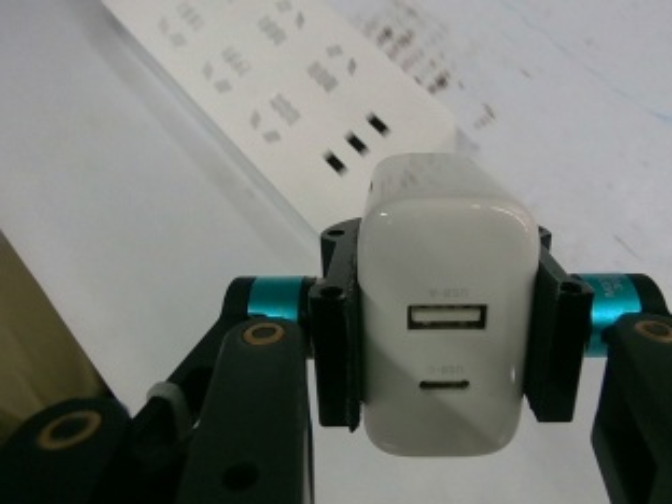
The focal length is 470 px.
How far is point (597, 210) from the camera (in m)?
0.23
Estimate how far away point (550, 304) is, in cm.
8.4
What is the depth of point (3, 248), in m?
0.38
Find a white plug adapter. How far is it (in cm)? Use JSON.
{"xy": [451, 242], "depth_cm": 8.4}
